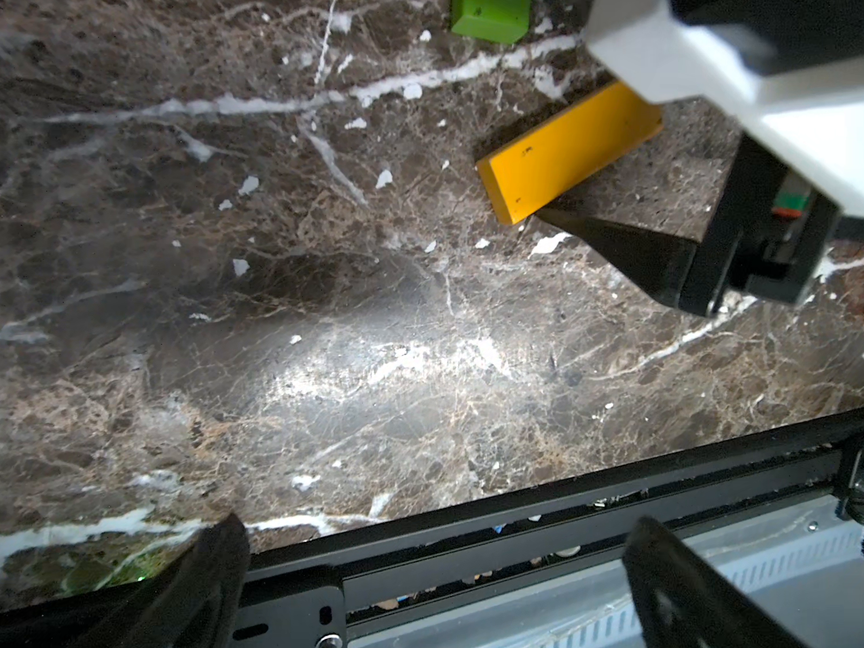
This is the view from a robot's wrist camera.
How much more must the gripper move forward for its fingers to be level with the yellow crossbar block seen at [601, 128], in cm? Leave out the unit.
13.1
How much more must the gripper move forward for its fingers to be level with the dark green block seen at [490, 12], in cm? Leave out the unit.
12.4
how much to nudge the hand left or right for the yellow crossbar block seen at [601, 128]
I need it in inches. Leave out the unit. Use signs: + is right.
+3.1
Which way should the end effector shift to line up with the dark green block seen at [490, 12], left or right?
right
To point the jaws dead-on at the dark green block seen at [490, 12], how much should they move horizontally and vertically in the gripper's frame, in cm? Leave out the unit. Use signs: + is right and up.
[+2.4, +11.9]
